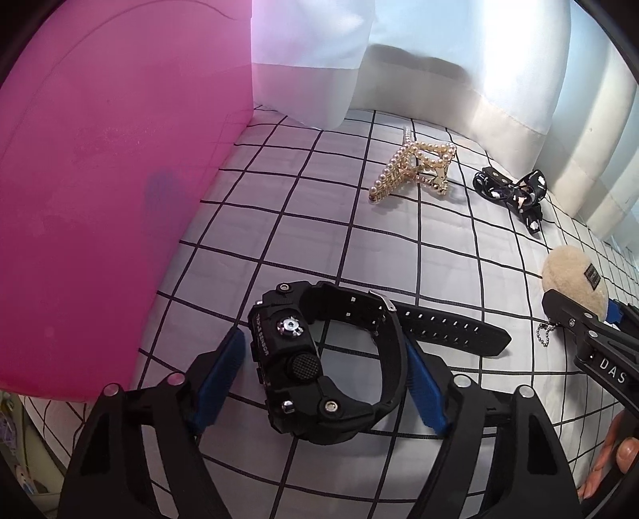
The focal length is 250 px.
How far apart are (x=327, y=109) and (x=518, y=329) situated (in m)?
0.25

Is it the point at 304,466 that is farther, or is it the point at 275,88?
the point at 275,88

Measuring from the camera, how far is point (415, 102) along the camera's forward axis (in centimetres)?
23.4

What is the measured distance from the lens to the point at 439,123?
0.25 metres

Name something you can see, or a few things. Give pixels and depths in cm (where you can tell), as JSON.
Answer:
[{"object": "pink bin", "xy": [100, 192]}, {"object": "checked cloth", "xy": [320, 224], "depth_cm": 15.9}, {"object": "black watch", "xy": [324, 371]}]

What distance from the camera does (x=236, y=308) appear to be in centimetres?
12.9

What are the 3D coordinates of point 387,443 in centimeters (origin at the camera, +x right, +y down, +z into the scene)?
(3.3, 8.7, 9.4)

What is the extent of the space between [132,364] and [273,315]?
103mm

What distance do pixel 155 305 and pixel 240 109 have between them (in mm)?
189

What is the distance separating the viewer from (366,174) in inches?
7.29

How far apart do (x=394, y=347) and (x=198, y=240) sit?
137 mm

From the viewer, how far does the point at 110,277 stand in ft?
0.28

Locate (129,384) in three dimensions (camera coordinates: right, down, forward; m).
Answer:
(-0.113, 0.070, 0.099)

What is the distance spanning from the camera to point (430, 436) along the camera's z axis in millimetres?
94

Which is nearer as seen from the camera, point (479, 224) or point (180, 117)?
point (180, 117)

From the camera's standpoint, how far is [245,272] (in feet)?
0.46

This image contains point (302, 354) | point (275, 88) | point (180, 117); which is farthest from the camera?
point (275, 88)

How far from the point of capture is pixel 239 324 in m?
0.12
